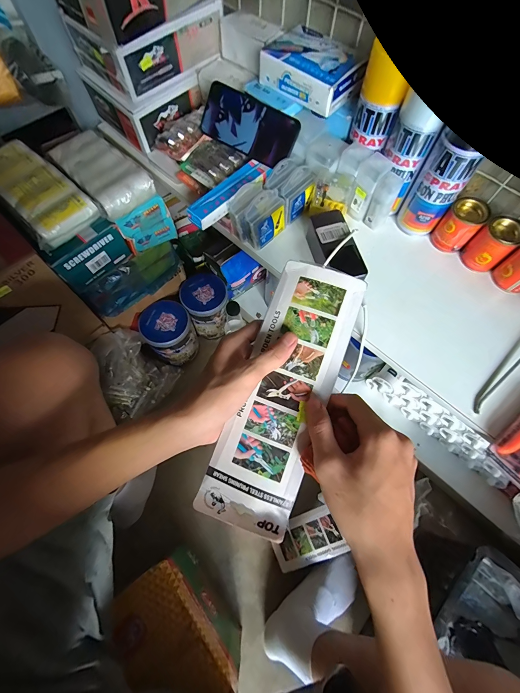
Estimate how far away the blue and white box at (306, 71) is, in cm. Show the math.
Edges: (267, 44), (353, 92)
True size parallel to the image plane ≈ 15.9 cm
Apparent size = sqrt((353 - 267)^2 + (92 - 44)^2) = 98 px
Focal length ≈ 290 px
Depth = focal length * true size / apparent size = 290 * 15.9 / 98 = 47.1 cm
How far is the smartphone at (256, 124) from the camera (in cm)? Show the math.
Edges: (206, 103), (292, 150)
True size parallel to the image plane ≈ 16.2 cm
Apparent size = sqrt((292 - 206)^2 + (150 - 103)^2) = 98 px
Depth = focal length * true size / apparent size = 290 * 16.2 / 98 = 47.9 cm
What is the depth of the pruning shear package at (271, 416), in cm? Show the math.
Edges: (328, 269), (236, 527)
True size parallel to the image plane ≈ 27.2 cm
Apparent size = sqrt((328 - 236)^2 + (527 - 269)^2) = 274 px
Depth = focal length * true size / apparent size = 290 * 27.2 / 274 = 28.8 cm
